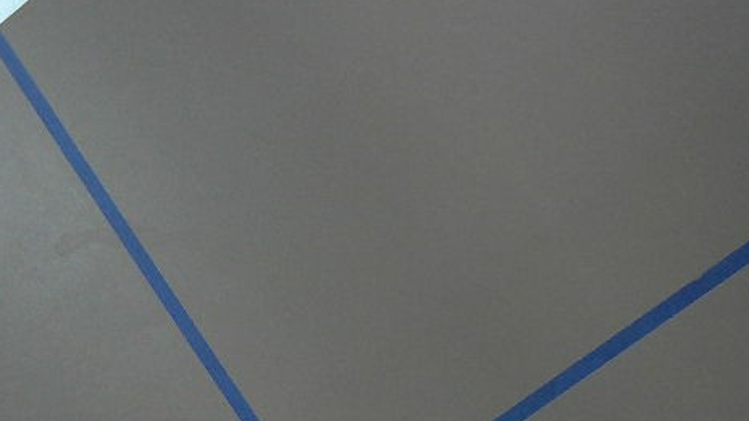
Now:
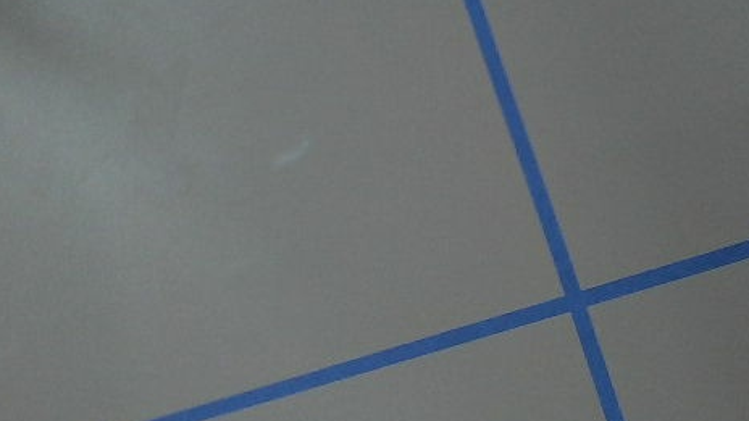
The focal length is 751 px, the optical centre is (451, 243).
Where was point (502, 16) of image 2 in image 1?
[186, 291]
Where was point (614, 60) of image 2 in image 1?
[297, 305]
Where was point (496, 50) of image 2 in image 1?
[190, 325]
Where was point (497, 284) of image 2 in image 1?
out of view
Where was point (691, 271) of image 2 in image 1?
out of view
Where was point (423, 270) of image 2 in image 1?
out of view
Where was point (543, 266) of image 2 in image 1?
out of view
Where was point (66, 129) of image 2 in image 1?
out of view
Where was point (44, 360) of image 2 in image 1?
out of view
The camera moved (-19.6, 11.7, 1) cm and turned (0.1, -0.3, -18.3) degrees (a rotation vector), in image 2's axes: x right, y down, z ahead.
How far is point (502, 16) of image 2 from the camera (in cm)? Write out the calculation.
Same point in image 1: (186, 291)
Lens distortion: small
Corrected for the turn = (186, 291) rotated by (-0.1, 0.3, 18.3) degrees = (188, 207)
Parallax in x = 188 - 502 = -314 px
Pixels from centre = 188 - 451 = -263 px
Depth = (focal length × move right - pixels from centre × move ahead) / parallax = (751 × (-19.6) - (-263) × 1) / (-314) = (-14719.6 - (-263)) / (-314) = -14456.6 / (-314) = 46.0 cm
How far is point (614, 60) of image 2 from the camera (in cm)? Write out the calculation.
Same point in image 1: (297, 305)
Lens distortion: small
Corrected for the turn = (297, 305) rotated by (-0.1, 0.3, 18.3) degrees = (289, 255)
Parallax in x = 289 - 614 = -325 px
Pixels from centre = 289 - 451 = -162 px
Depth = (focal length × move right - pixels from centre × move ahead) / parallax = (751 × (-19.6) - (-162) × 1) / (-325) = (-14719.6 - (-162)) / (-325) = -14557.6 / (-325) = 44.8 cm
